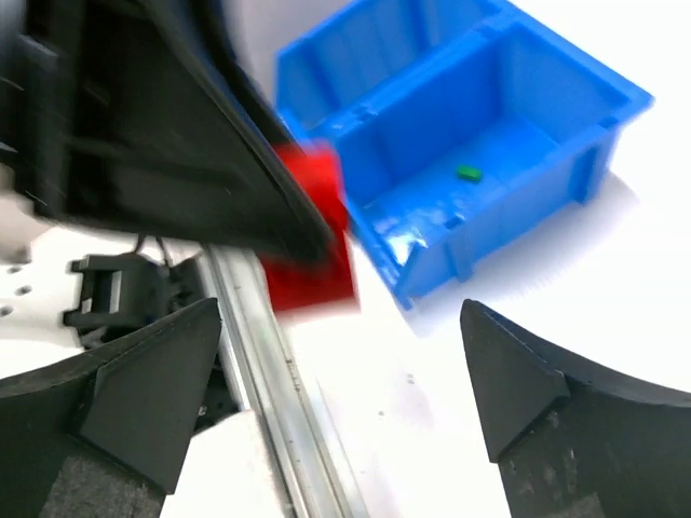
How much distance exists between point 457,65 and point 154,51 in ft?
1.063

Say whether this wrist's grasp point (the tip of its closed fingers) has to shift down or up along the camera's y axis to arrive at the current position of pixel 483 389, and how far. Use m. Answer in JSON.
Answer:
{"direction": "down", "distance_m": 0.020}

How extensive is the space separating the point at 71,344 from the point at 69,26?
317mm

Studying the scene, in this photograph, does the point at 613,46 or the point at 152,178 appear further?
the point at 613,46

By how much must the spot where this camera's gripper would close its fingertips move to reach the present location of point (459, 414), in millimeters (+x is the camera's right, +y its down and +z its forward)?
(95, 116, 210)

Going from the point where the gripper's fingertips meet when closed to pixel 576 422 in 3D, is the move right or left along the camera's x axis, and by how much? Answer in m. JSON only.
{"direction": "right", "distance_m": 0.043}

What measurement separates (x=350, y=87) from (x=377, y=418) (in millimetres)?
389

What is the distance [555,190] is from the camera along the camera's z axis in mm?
362

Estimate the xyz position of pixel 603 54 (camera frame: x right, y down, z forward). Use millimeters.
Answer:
(275, -224, 465)

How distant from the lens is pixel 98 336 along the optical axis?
13.54 inches

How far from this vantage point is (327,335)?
0.429 m

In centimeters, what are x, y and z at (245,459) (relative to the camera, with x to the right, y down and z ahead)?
(-10.3, 19.1, 39.5)

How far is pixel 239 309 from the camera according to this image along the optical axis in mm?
488

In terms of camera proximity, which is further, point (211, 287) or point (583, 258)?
point (211, 287)

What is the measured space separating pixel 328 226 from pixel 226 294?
395 mm

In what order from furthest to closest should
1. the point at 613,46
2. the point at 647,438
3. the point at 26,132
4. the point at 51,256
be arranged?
the point at 51,256 > the point at 613,46 > the point at 26,132 > the point at 647,438

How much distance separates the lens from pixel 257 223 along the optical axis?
0.131 metres

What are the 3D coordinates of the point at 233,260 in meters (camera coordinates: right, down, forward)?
(-0.149, 0.006, 0.521)

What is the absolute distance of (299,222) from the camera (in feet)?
0.428

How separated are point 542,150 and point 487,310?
362 mm

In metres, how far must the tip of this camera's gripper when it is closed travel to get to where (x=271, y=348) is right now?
0.324

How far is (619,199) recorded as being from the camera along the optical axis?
39.2cm

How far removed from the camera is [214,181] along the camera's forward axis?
128mm

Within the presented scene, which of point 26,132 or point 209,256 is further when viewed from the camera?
point 209,256

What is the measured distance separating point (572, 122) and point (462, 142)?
11.5 centimetres

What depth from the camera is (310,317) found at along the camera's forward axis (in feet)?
1.450

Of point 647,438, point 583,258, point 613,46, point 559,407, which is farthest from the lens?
point 613,46
